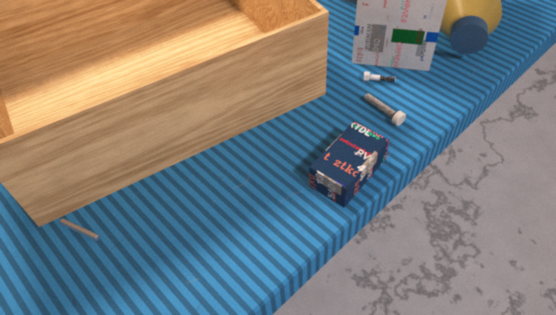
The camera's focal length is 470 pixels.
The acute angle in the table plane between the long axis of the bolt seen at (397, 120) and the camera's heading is 36 degrees.
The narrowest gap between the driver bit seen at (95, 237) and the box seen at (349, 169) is 15.0 cm.
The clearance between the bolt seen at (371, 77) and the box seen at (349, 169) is 6.9 cm.
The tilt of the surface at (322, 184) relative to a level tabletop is 90 degrees.
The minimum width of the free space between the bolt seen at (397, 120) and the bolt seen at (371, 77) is 2.0 cm.
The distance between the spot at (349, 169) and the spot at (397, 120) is 7.5 cm.
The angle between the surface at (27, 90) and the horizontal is 0 degrees.
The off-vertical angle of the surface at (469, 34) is 0 degrees.
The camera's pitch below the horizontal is 51 degrees.
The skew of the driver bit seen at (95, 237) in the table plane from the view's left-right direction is 26 degrees.
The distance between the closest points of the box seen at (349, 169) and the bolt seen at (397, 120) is 3.2 cm.
